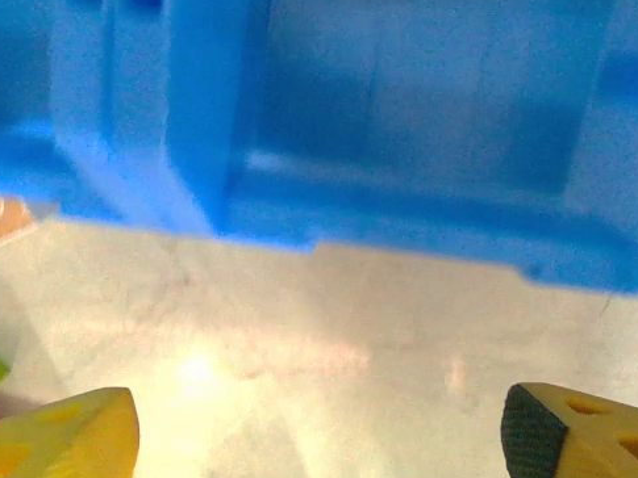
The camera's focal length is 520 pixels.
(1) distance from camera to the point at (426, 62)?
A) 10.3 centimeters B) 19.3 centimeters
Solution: B) 19.3 centimeters
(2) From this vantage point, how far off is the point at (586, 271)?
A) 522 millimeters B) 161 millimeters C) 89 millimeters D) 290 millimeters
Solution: B) 161 millimeters
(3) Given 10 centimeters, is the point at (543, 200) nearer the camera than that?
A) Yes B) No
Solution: B) No
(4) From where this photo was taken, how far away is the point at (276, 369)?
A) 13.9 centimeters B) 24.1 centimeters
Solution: B) 24.1 centimeters
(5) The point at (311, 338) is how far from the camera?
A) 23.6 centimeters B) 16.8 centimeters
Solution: A) 23.6 centimeters
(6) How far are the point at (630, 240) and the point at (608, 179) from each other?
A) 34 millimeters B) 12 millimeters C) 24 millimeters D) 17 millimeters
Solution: A) 34 millimeters
